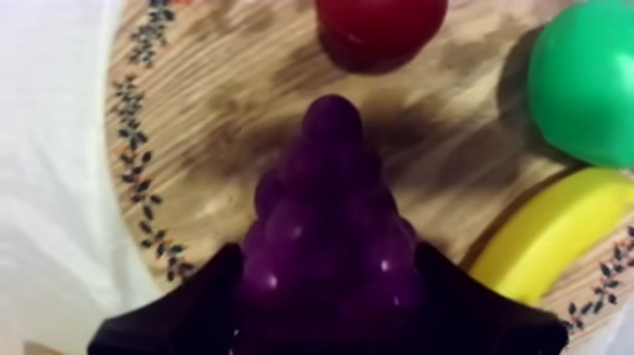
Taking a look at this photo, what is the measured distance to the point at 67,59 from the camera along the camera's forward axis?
18.9 centimetres

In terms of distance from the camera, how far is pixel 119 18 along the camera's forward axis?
16.2 cm

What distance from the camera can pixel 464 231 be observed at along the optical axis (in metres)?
0.169

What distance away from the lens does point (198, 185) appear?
0.613 feet

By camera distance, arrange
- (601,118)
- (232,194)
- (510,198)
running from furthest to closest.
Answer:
(232,194) > (510,198) > (601,118)

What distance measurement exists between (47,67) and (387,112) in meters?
0.227

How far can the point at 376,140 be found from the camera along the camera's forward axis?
167mm

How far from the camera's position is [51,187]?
0.219 m

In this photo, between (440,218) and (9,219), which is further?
(9,219)

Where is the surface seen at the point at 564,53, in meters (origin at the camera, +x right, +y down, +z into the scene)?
(0.085, -0.044, 0.099)

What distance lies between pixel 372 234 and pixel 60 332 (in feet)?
1.089

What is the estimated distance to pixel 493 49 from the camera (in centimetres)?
14.5

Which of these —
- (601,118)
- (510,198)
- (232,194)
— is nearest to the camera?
(601,118)

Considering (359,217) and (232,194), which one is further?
(232,194)

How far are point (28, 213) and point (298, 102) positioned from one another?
0.249 metres

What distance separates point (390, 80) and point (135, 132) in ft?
0.445

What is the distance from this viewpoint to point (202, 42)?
6.48 inches

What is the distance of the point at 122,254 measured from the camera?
21.9cm

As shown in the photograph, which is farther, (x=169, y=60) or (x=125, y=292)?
(x=125, y=292)

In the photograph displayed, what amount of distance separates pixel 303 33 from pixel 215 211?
102 mm

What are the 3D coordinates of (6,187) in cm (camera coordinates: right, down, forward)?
(-27.2, 0.6, 23.3)

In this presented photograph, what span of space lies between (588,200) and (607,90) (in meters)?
0.056

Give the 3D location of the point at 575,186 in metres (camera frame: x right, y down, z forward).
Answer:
(0.114, 0.003, 0.131)
